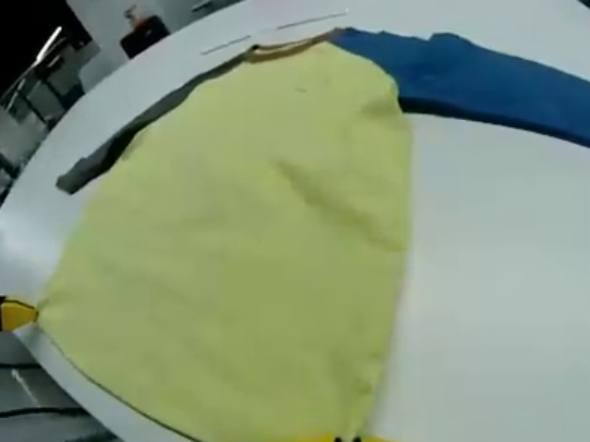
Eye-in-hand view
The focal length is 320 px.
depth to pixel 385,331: 12.6 cm
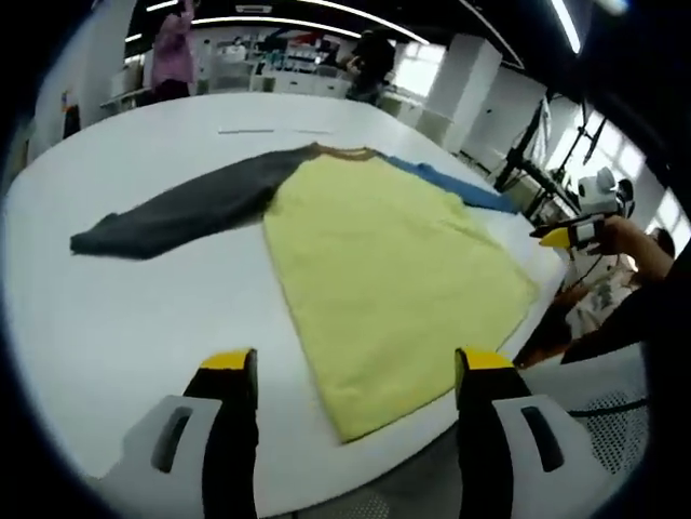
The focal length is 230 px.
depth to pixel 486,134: 369.3 cm
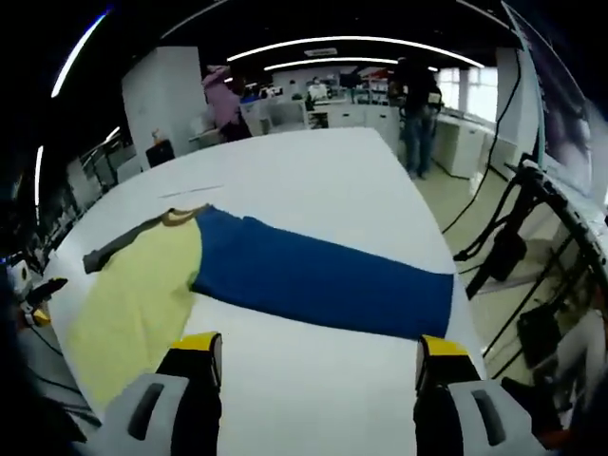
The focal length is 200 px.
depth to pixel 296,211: 35.1 cm
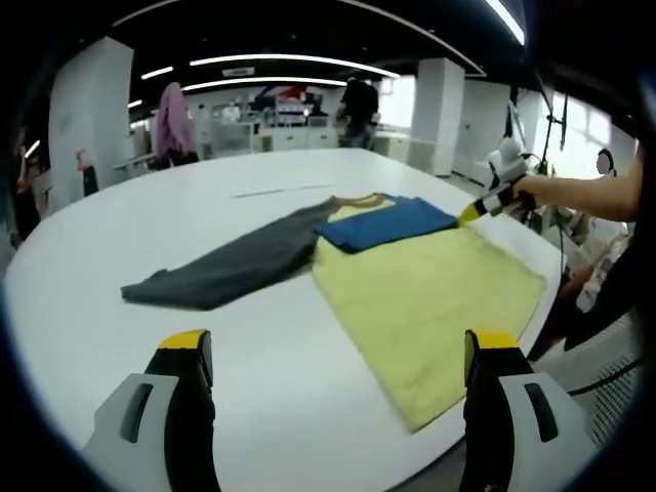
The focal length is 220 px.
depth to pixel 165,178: 64.5 cm
